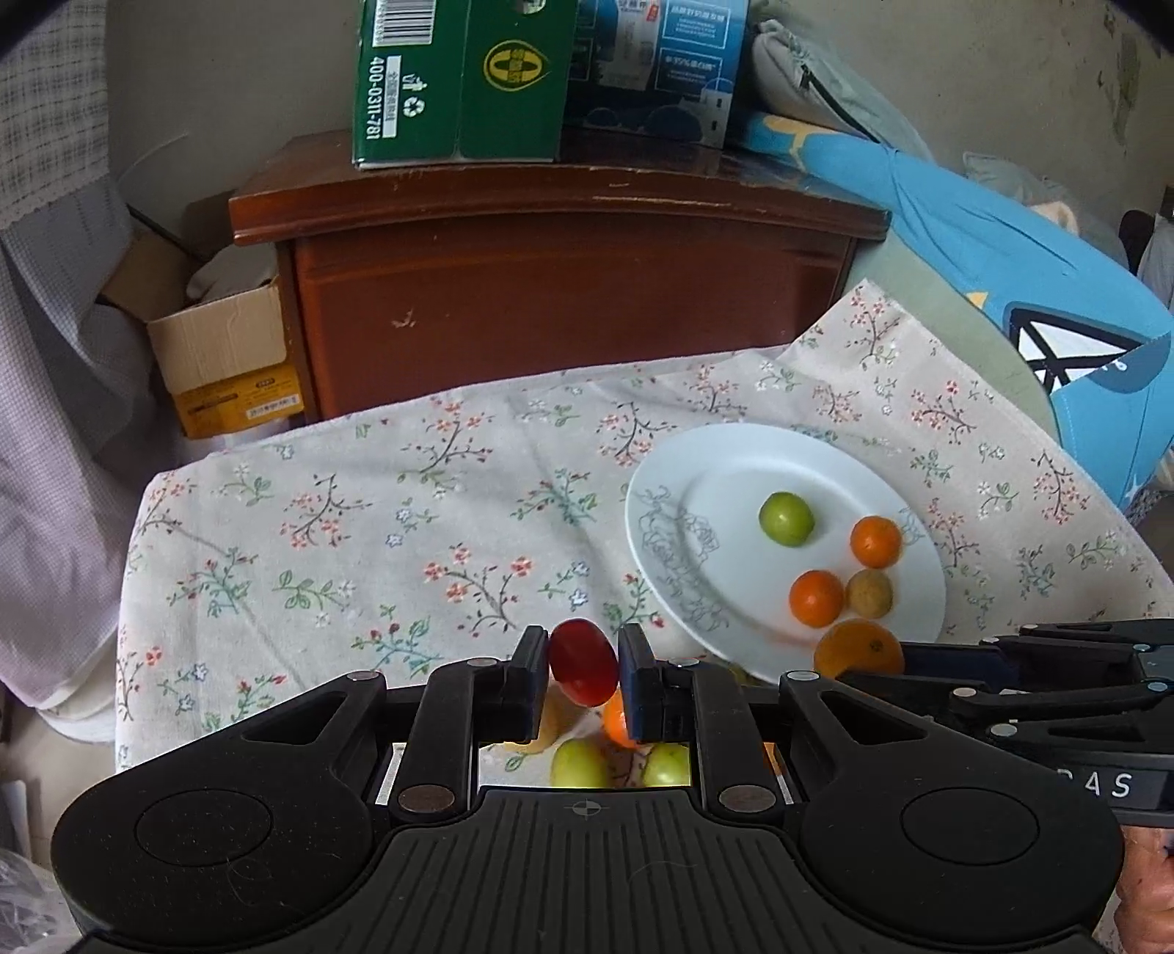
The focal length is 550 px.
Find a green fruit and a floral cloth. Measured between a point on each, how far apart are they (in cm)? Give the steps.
Green fruit: pixel (784, 518), depth ≈ 29.2 cm
Floral cloth: pixel (401, 541), depth ≈ 28.2 cm
Gap in the image plane ≈ 21.0 cm
Depth gap = 29.2 - 28.2 = 1.0 cm
Total distance = √(gap in the image plane² + depth gap²) = √(21.0² + 1.0²) = 21.0 cm
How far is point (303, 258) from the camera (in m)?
0.259
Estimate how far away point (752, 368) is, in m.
0.432
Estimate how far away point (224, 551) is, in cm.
25.8
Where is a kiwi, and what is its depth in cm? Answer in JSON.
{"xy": [870, 591], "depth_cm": 26.0}
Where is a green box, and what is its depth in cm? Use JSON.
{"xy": [454, 78], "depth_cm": 21.1}
